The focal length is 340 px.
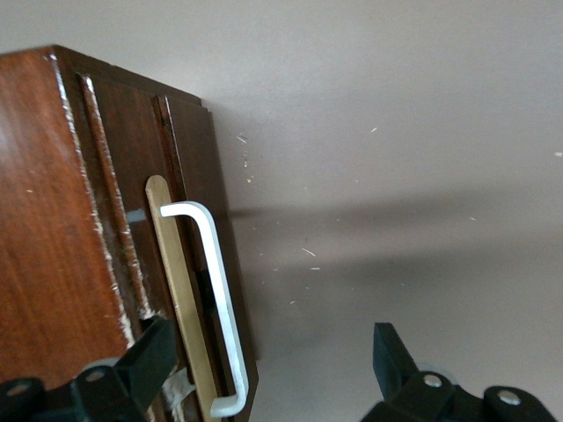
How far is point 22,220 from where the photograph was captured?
18.0cm

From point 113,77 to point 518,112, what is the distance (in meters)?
0.361

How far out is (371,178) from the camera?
36.3 centimetres

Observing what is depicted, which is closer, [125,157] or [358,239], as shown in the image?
[125,157]

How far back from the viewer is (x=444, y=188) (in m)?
0.358

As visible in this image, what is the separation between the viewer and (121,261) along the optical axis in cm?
18.9

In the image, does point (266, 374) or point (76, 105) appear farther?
point (266, 374)

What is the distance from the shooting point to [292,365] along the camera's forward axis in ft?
1.373

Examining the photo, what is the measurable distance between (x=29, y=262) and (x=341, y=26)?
326mm

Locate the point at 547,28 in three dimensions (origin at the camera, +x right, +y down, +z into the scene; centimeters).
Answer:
(24.7, -17.5, 31.9)

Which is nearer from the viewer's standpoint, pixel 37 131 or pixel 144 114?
pixel 37 131

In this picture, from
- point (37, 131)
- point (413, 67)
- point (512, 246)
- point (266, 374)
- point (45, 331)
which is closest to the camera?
point (37, 131)

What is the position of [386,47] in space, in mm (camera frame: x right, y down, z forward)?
(101, -165, 335)

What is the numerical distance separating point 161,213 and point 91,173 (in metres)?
0.058

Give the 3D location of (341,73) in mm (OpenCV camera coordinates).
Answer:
(58, -143, 344)

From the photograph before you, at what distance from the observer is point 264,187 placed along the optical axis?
37.6 cm

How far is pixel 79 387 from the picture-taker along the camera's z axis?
10.4cm

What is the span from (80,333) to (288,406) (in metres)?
0.321

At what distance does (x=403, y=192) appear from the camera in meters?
0.363

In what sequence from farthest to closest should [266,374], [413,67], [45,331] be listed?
[266,374], [413,67], [45,331]

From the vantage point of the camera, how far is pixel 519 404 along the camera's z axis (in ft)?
0.298

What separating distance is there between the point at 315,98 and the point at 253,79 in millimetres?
67

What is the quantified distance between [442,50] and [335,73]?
105 millimetres
